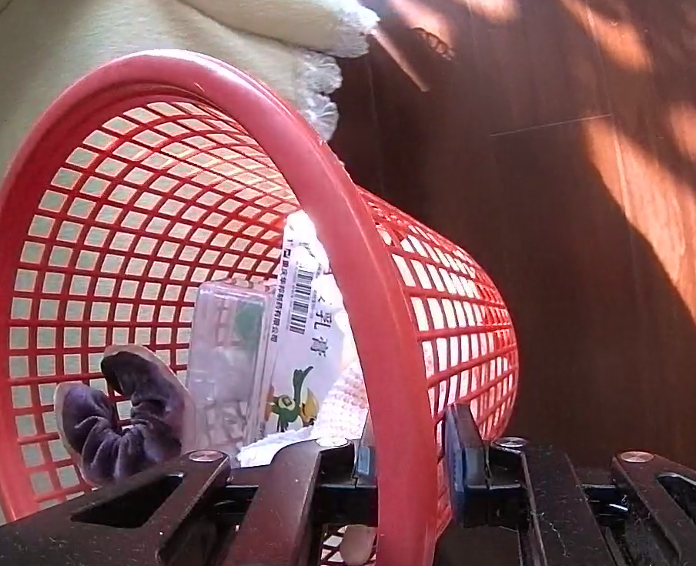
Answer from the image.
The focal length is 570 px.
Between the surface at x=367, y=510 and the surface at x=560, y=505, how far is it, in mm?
34mm
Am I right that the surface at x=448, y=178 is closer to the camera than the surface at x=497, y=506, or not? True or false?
false
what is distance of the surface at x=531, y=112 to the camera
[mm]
608mm
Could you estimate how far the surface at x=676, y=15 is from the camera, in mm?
512mm
